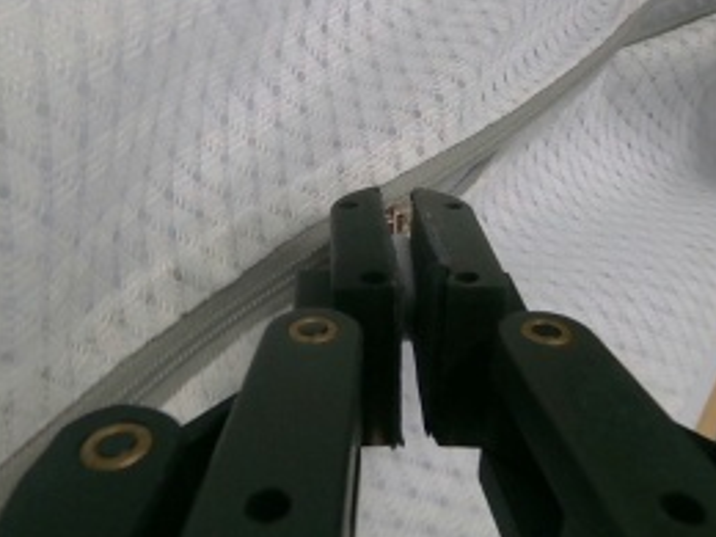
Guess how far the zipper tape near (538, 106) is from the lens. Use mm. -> 179 millimeters.
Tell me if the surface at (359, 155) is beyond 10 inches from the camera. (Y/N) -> N.
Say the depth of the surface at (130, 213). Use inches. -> 4.5 inches.
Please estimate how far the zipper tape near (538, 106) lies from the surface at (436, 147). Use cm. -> 4.5 centimeters.
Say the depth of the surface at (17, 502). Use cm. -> 5.3 centimeters.
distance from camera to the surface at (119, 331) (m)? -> 0.098 meters.
